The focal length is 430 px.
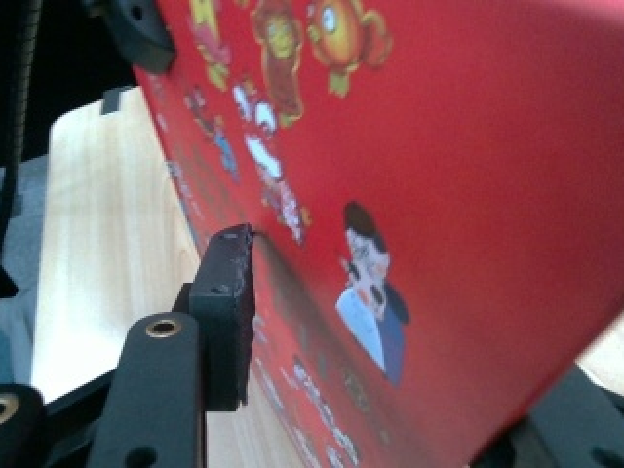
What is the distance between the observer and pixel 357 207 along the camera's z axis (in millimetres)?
62

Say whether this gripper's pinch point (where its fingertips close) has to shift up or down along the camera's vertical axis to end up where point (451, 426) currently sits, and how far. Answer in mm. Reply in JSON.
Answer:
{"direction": "down", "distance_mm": 22}

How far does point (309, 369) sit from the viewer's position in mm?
141

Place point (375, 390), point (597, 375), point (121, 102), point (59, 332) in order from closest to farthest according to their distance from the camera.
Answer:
point (375, 390), point (597, 375), point (59, 332), point (121, 102)

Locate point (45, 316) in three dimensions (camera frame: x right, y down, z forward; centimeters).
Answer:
(-21.1, 6.6, 31.8)

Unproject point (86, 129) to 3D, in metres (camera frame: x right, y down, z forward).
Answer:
(-0.255, -0.118, 0.459)

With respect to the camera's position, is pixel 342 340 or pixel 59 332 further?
pixel 59 332

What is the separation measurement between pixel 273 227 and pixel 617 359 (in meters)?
0.24

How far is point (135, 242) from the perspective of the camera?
34.8 centimetres

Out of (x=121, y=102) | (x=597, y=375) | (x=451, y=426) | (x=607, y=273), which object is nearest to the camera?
(x=607, y=273)

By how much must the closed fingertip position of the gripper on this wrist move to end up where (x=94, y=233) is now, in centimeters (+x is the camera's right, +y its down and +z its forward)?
(-19.4, -0.7, 25.0)

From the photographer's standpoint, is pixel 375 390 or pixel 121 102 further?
pixel 121 102

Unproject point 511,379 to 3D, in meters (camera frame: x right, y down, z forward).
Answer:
(0.022, 0.016, 0.049)

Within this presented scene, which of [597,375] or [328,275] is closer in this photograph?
[328,275]

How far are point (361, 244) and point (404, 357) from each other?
0.02m

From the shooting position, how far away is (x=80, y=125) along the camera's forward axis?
1.523 ft

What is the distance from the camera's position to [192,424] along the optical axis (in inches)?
2.03

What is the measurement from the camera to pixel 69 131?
46.3 centimetres

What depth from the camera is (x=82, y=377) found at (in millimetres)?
283

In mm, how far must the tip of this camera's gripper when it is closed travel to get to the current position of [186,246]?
247

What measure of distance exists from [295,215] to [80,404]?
4.9cm

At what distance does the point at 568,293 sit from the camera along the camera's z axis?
0.04m

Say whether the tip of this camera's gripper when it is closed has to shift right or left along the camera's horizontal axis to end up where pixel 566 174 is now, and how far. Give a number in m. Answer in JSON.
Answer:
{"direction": "right", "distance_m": 0.020}

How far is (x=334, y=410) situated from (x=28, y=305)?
0.35 meters

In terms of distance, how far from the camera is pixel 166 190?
379 mm

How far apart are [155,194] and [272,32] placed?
0.34 m

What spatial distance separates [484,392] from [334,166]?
0.04 metres
